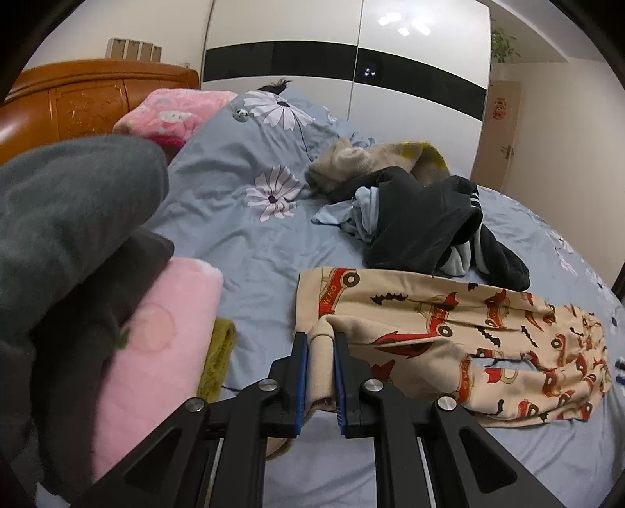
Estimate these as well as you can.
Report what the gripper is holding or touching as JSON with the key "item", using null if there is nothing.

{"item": "cream patterned fabric"}

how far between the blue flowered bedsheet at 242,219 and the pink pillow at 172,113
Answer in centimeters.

approx. 30 cm

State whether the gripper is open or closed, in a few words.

Nearly closed, pinching fabric

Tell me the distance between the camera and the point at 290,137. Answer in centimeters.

approx. 50 cm

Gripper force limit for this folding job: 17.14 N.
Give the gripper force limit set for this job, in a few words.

17.14 N

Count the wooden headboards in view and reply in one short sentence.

There is one wooden headboard in view.

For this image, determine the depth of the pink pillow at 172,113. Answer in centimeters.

approx. 35 cm

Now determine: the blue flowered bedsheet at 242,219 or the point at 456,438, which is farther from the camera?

the blue flowered bedsheet at 242,219

